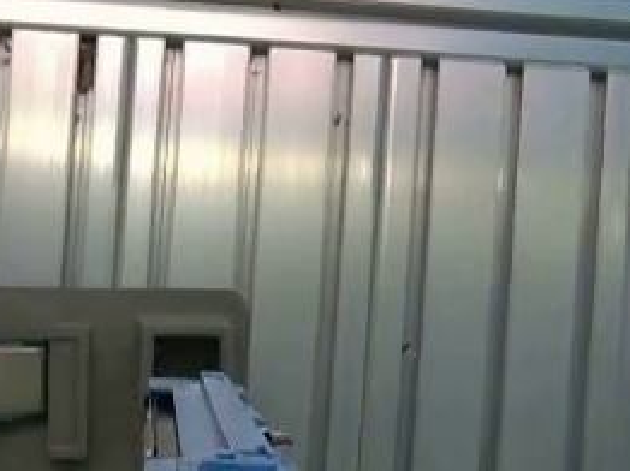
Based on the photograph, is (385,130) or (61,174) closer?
(61,174)

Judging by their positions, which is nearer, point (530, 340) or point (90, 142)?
point (90, 142)

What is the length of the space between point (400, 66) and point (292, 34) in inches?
2.07

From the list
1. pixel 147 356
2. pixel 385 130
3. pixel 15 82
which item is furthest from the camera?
pixel 385 130

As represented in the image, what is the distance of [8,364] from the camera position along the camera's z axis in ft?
1.332

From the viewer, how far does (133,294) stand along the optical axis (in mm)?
426

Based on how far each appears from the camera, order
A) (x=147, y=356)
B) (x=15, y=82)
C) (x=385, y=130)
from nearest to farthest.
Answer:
(x=147, y=356), (x=15, y=82), (x=385, y=130)

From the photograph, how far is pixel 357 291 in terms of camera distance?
45.2 cm

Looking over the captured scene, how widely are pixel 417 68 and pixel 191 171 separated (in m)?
0.116

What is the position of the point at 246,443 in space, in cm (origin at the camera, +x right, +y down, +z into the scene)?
(-1.1, 3.4, 15.3)

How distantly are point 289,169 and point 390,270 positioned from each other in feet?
0.218

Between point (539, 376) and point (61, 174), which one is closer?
point (61, 174)

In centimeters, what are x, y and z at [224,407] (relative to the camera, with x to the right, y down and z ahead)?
(-1.7, 3.3, 18.0)

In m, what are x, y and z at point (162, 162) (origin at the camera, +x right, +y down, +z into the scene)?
(-0.071, -0.034, 0.440)

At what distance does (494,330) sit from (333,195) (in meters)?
0.098

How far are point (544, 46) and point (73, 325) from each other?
254 millimetres

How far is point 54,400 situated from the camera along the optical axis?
0.411 meters

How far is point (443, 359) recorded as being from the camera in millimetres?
457

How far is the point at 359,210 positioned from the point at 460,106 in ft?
0.223

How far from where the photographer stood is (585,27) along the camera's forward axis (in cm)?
47.3

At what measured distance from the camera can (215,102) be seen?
44.4 cm

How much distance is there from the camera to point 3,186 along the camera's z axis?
1.398 feet

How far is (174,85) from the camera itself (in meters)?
0.444
